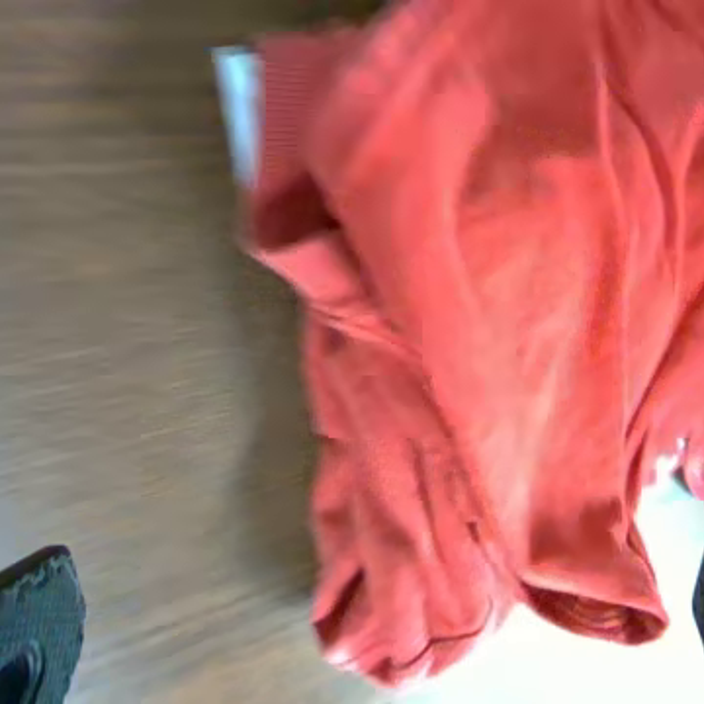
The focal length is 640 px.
* **the cloth at pixel (x=632, y=214) in-plane end effector correction:** 7 centimeters to the right and 3 centimeters up
